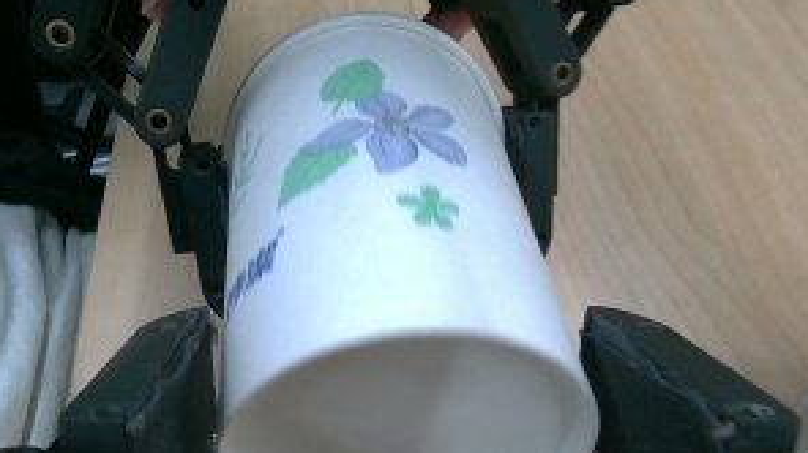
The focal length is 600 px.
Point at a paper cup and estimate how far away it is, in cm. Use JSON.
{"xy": [410, 418], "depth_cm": 7.3}
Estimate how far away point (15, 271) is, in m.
0.261
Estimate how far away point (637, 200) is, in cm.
24.4
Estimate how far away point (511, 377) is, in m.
0.070
